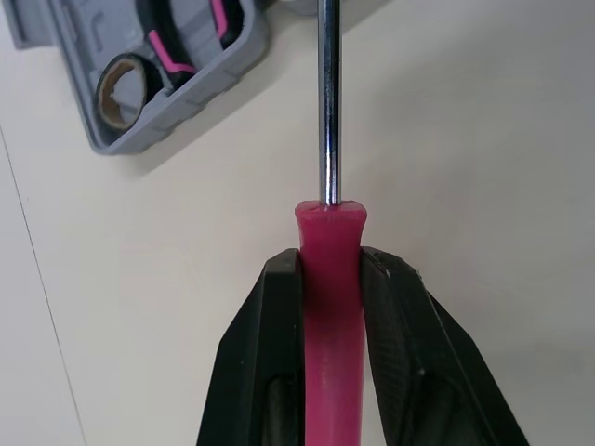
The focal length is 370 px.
[request] Depth estimate for the spot at <20, 162>, please.
Options: 23.4 inches | 10.9 inches
[reply] 10.9 inches
[request] I need to know: is the spot at <140, 150> over 5.7 inches from the camera?
Options: No | Yes
[reply] Yes
[request] Depth-wise, how much farther is the spot at <270, 16> than the spot at <227, 334>?
Options: 8.7 inches | 4.0 inches
[reply] 4.0 inches
